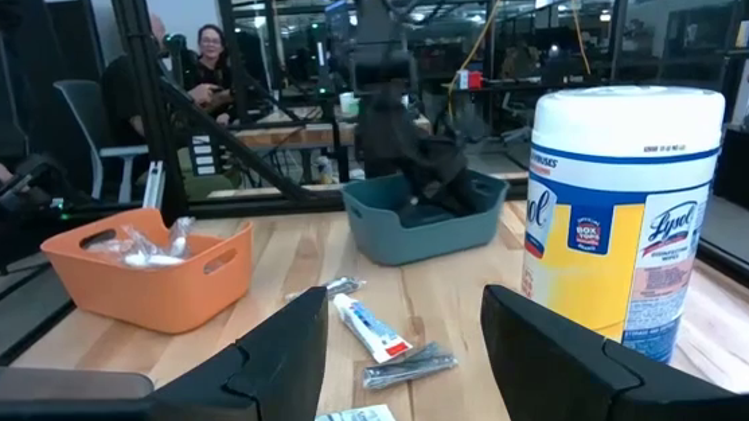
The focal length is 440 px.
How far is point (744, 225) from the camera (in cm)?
267.7
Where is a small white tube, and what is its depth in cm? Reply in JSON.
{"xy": [379, 338], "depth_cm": 38.9}
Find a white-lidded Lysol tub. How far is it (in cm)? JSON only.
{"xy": [624, 152], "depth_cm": 23.4}
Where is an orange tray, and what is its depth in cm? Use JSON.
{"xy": [167, 299], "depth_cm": 40.2}
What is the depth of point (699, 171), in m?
0.240
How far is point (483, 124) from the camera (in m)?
0.580
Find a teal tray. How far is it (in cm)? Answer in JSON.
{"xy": [394, 245], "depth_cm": 52.3}
